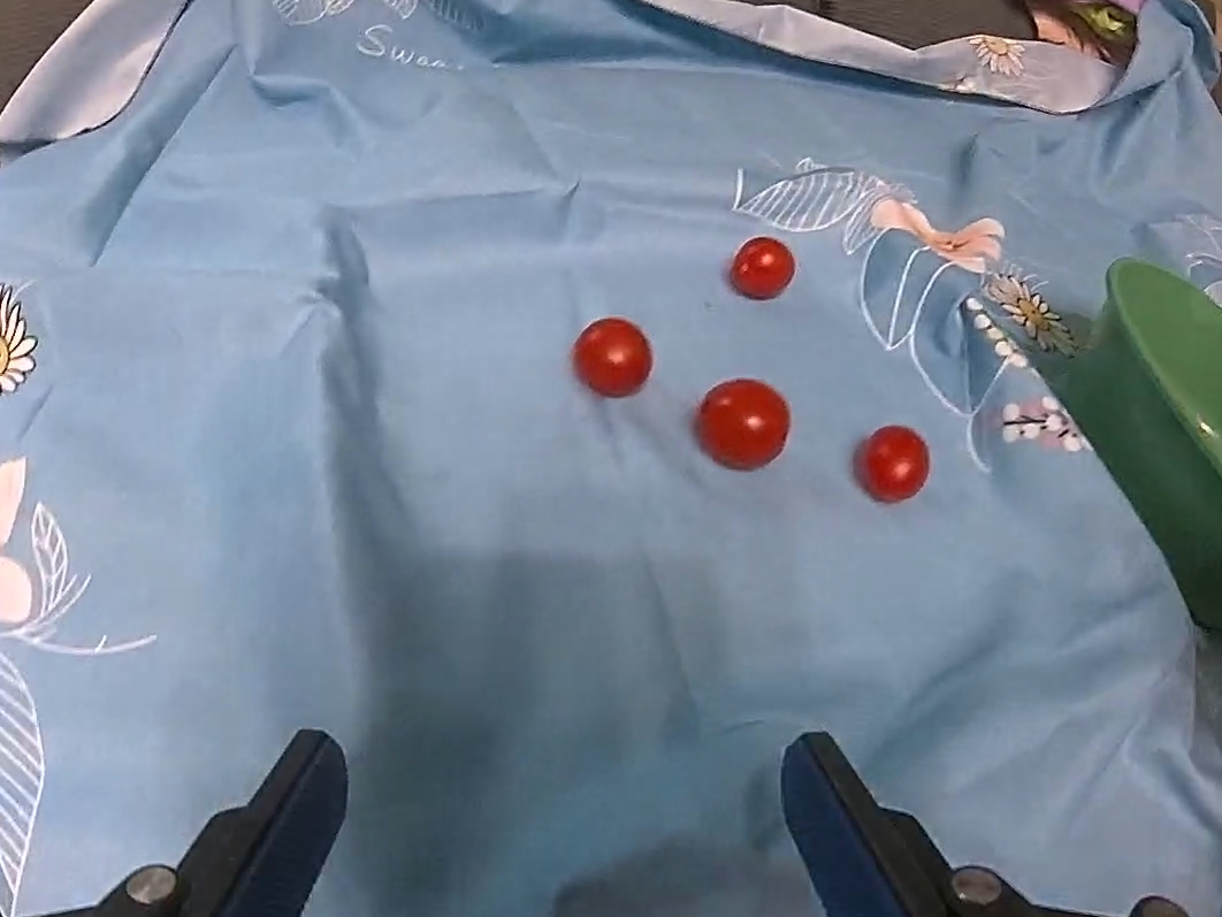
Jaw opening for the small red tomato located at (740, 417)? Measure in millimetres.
32
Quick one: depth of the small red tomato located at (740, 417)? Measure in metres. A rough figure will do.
0.23
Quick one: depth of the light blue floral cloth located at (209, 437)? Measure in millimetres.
216
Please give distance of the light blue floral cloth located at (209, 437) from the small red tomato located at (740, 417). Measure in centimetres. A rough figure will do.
18
